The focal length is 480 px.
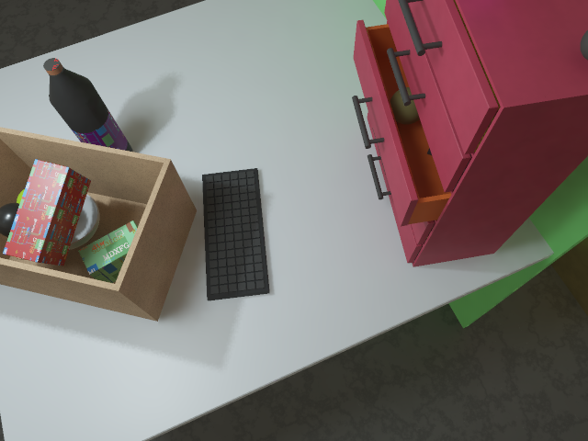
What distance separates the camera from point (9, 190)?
101.9cm

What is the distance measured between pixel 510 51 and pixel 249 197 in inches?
25.41

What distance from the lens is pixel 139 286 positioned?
0.87 metres

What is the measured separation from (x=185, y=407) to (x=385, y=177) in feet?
2.09

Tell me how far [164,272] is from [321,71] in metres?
0.66

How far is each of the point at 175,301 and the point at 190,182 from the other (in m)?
0.29

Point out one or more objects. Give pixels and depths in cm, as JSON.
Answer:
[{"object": "keyboard", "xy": [234, 235], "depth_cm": 104.7}, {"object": "bottle", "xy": [83, 107], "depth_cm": 94.5}, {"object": "box", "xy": [48, 214], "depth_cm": 84.1}]

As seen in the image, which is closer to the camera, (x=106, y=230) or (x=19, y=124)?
(x=106, y=230)

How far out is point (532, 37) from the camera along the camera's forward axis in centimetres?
57.4

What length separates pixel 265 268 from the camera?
1016 millimetres

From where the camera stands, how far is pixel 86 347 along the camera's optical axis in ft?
3.20

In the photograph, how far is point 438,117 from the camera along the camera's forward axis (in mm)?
701

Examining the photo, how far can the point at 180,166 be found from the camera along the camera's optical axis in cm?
114.6

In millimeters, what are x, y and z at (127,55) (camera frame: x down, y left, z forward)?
(-446, 451, 1299)

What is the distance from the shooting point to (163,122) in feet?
3.94

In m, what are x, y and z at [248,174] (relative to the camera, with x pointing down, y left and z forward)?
(-0.107, 0.105, 1.110)

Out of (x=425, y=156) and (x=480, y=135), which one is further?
(x=425, y=156)

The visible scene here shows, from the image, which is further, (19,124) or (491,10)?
(19,124)
